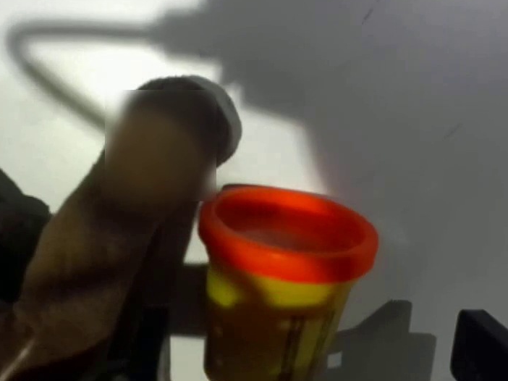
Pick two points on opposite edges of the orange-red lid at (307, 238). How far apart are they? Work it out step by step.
Actual span ≈ 5.0 cm
Endpoints: (199, 221), (377, 249)
Span in the image = sqrt((377 - 199)^2 + (249 - 221)^2) = 180 px
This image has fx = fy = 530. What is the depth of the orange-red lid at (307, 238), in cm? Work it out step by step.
Depth = focal length * actual span / span in the image = 530 * 5.0 / 180 = 14.7 cm
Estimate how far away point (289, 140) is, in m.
0.175
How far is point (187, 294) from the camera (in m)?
0.194
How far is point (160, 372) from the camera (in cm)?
13.0
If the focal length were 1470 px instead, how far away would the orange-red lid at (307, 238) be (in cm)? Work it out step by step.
Depth = focal length * actual span / span in the image = 1470 * 5.0 / 180 = 40.8 cm
